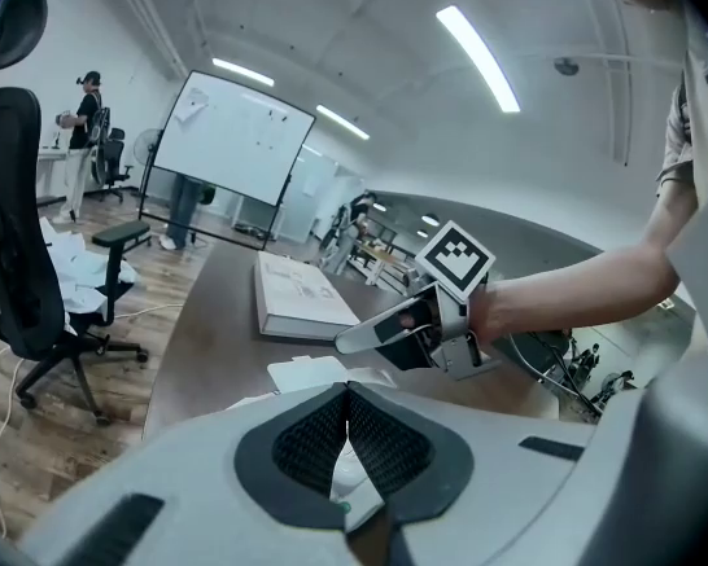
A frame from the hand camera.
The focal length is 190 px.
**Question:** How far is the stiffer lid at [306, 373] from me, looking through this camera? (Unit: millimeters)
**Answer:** 182

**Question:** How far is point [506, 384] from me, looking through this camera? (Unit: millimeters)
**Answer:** 491

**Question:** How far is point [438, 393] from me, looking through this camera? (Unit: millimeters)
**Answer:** 318

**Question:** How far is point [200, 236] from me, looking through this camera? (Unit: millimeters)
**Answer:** 2341

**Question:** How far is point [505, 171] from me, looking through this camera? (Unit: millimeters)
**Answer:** 2354

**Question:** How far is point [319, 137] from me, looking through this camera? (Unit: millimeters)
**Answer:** 4114

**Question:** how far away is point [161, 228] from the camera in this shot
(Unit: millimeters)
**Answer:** 1832

